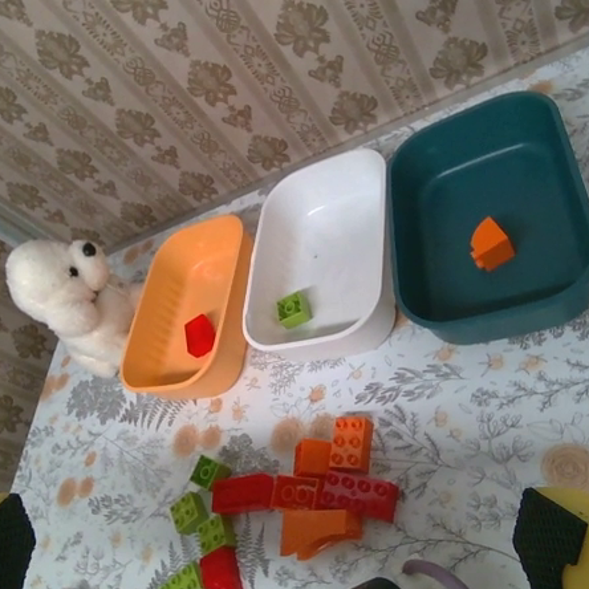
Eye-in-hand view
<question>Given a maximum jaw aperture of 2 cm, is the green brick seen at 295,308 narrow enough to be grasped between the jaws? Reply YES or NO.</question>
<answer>NO.</answer>
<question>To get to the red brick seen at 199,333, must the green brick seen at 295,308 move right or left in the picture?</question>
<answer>Left.</answer>
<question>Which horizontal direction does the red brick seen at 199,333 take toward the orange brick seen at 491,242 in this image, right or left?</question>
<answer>Right.</answer>
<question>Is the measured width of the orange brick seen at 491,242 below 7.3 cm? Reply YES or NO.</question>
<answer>YES.</answer>
